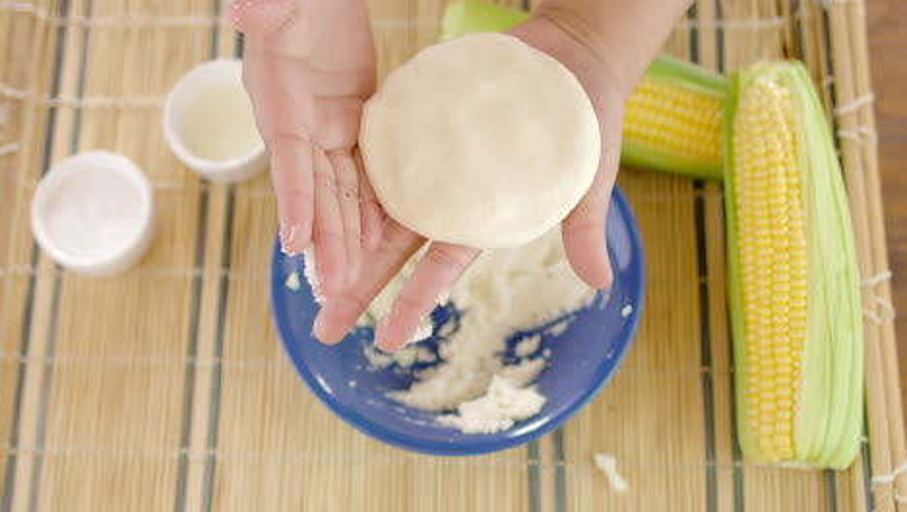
the blue plastic bowl near 415,425 depth (from camera) (cm): 60.4
the corn cob near 791,276 distance to camera (cm): 62.4
camera proximity the raw arepa dough near 481,142 vs the small white bowl near 93,214: raw arepa dough
